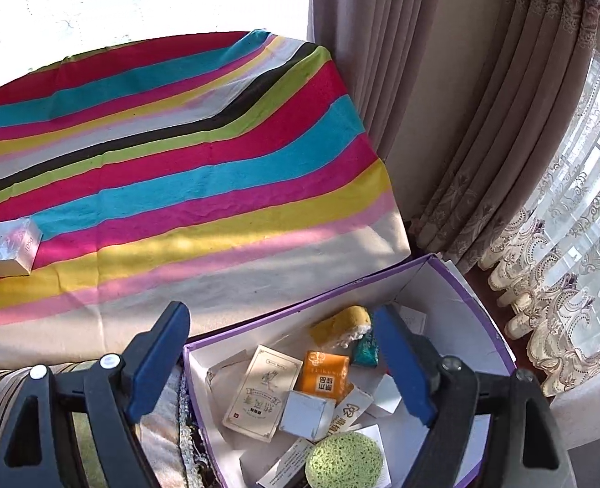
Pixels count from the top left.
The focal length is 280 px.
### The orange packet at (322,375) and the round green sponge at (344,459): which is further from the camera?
It's the orange packet.

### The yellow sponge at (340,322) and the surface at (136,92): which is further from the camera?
It's the surface at (136,92).

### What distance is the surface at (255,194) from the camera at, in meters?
The surface at (255,194) sits about 0.341 meters away.

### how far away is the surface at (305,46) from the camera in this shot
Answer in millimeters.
The depth is 391 millimeters.

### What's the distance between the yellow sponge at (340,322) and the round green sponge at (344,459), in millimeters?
Roughly 151 millimeters in a straight line.

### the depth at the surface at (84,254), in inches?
9.5 inches, roughly.

